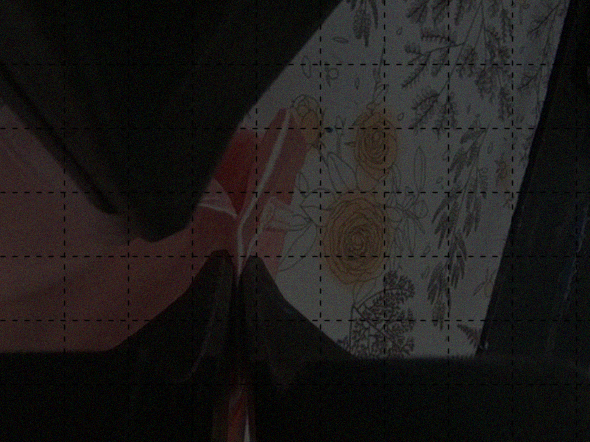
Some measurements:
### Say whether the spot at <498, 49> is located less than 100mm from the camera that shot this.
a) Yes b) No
b) No

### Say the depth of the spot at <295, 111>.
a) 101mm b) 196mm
b) 196mm

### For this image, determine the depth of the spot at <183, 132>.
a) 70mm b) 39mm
a) 70mm

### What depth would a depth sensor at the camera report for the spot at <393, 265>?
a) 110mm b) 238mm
b) 238mm

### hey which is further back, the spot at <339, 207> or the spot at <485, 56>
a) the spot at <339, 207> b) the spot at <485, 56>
b) the spot at <485, 56>

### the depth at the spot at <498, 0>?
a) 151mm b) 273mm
b) 273mm

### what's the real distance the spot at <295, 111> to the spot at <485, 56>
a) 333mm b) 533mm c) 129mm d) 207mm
c) 129mm

